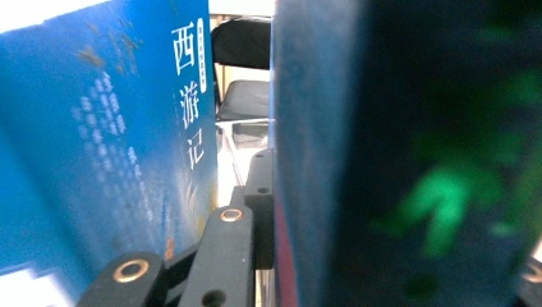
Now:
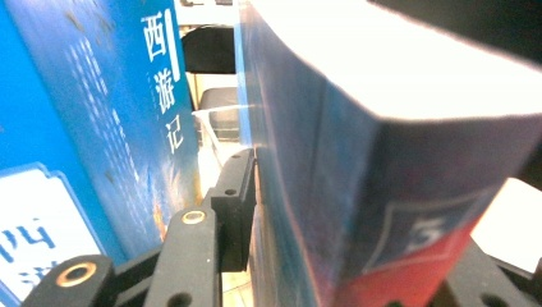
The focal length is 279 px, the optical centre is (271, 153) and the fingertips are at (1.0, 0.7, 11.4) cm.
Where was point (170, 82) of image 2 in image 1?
[196, 95]
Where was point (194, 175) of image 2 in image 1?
[212, 188]
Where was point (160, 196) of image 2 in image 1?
[174, 224]
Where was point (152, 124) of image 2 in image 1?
[173, 144]
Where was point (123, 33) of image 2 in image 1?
[150, 49]
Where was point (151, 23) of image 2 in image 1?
[181, 34]
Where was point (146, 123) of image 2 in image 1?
[166, 144]
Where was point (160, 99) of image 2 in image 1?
[184, 113]
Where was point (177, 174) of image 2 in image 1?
[194, 190]
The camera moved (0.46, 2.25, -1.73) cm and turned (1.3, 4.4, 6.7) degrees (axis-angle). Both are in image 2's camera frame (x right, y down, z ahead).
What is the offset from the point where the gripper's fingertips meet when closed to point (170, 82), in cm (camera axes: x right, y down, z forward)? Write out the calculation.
Match in image 1: (196, 95)
Lens distortion: small
With the camera's turn undone = (196, 95) rotated by (-1.3, -4.4, -6.7) degrees = (167, 111)
Shift in y = 111 - 82 = 29 px
Pixels from centre = 111 - 153 = -42 px
Depth = (focal length * move down - pixels from centre * move ahead) / shift = (279 * 2.25 - (-42) * (-1.73)) / 29 = (627.75 - 72.66) / 29 = 555.09 / 29 = 19.1 cm
Right of the camera = (x - centre x) * depth / focal length = (170 - 271) * 19.1 / 279 = -6.9 cm
Down from the camera = (y - centre y) * depth / focal length = (82 - 153) * 19.1 / 279 = -4.9 cm
Offset = (right, down, depth) - fingertips = (-6.9, -4.9, 19.1) - (1.0, 0.7, 11.4) = (-7.9, -5.6, 7.7) cm
Between the fingers? no
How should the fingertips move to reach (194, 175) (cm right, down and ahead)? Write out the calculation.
Match in image 1: (212, 188)
Lens distortion: small
With the camera's turn undone = (212, 188) rotated by (-1.3, -4.4, -6.7) degrees = (194, 203)
Shift in y = 203 - 175 = 28 px
Pixels from centre = 203 - 153 = 50 px
Depth = (focal length * move down - pixels from centre * move ahead) / shift = (279 * 2.25 - 50 * (-1.73)) / 28 = (627.75 - (-86.5)) / 28 = 714.25 / 28 = 25.5 cm
Right of the camera = (x - centre x) * depth / focal length = (194 - 271) * 25.5 / 279 = -7.0 cm
Down from the camera = (y - centre y) * depth / focal length = (175 - 153) * 25.5 / 279 = 2.0 cm
Offset = (right, down, depth) - fingertips = (-7.0, 2.0, 25.5) - (1.0, 0.7, 11.4) = (-8.0, 1.3, 14.1) cm
Between the fingers? no
